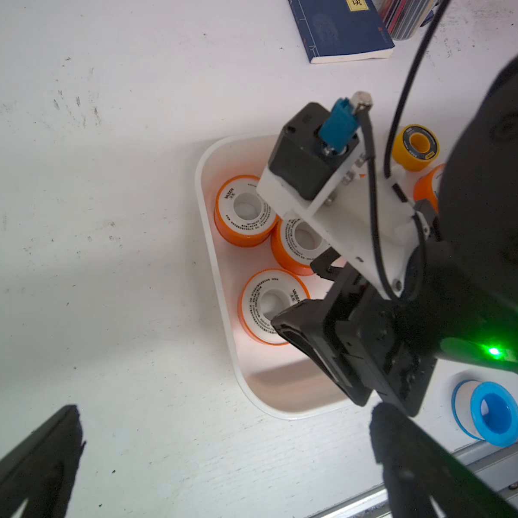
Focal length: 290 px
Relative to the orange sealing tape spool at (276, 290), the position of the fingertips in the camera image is lower.
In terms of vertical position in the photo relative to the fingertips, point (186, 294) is further up.
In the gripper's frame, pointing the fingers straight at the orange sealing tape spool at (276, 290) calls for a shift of 1.6 in to the right and 2.8 in down.
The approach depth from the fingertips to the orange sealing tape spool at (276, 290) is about 7.1 in.
